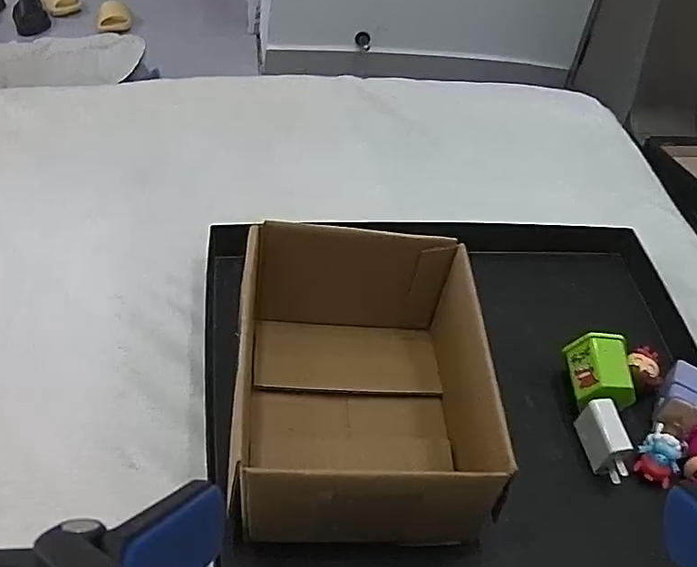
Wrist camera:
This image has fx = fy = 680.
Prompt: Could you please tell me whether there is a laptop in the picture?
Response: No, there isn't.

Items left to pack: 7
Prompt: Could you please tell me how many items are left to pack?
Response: There are 7 items left to pack.

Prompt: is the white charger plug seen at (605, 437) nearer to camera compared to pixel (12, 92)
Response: Yes.

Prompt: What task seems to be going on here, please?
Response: Sorting small items into a box.

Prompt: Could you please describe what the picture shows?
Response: An open, empty cardboard box sits in a black tray on a white-covered surface, with a white charger plug, a green container and small colorful toys to its right.

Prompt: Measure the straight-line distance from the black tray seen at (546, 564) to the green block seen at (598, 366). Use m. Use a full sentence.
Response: Measured point to point, the black tray seen at (546, 564) and the green block seen at (598, 366) are 0.156 meters apart.

